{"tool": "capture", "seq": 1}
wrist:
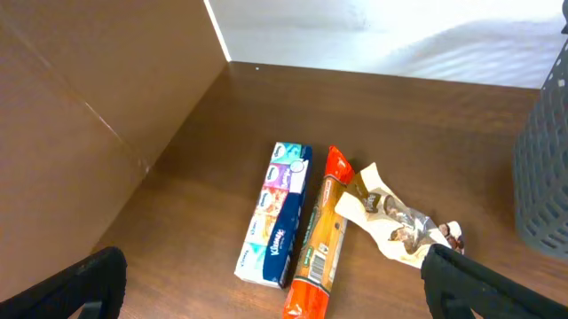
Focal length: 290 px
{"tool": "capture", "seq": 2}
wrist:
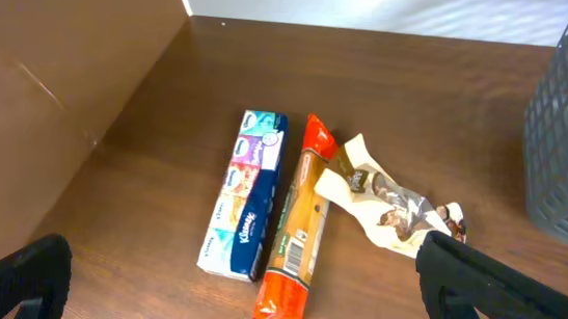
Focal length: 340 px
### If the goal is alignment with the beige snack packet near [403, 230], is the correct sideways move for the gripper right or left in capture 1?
right

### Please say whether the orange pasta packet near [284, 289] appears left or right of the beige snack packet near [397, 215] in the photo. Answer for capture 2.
left

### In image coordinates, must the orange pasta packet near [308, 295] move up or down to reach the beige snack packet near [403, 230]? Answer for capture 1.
up

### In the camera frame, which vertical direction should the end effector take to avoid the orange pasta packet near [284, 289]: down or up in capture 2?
up

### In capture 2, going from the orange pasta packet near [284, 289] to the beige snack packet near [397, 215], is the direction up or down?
up

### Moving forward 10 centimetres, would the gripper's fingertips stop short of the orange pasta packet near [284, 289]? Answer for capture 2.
yep

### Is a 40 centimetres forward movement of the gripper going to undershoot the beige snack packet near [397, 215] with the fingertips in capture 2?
nope

